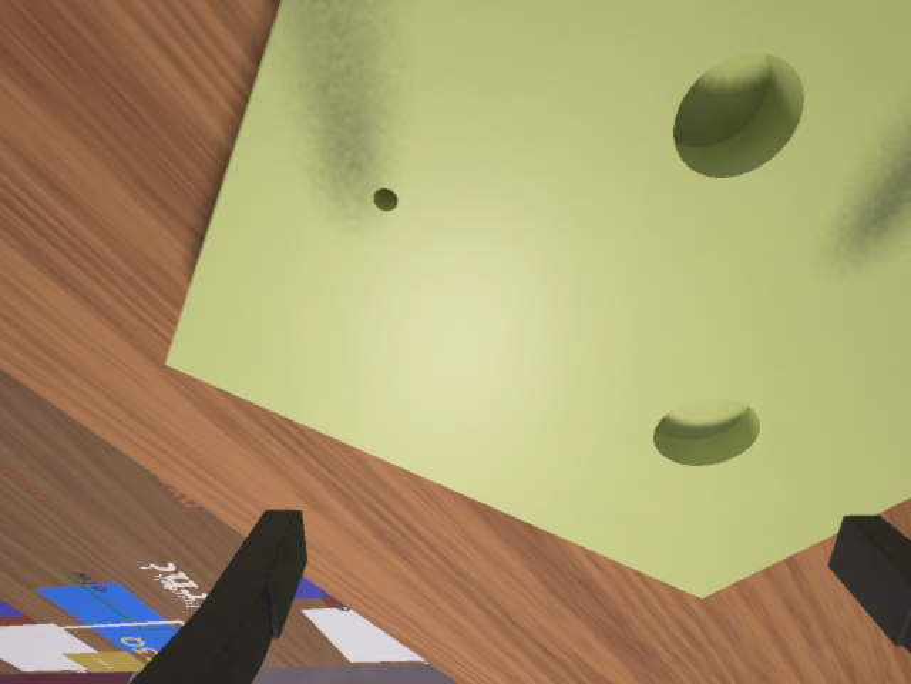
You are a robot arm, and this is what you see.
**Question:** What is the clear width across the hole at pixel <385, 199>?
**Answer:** Around 5 mm

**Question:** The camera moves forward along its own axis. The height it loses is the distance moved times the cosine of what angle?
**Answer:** Around 39°

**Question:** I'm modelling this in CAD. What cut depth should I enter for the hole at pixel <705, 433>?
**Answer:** Around 9 mm

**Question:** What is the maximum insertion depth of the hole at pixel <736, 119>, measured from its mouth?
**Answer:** Around 15 mm

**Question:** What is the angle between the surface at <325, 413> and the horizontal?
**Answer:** Around 0°

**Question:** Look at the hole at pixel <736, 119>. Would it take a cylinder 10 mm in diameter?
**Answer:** Yes

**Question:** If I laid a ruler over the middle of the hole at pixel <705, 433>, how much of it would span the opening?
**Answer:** Around 25 mm

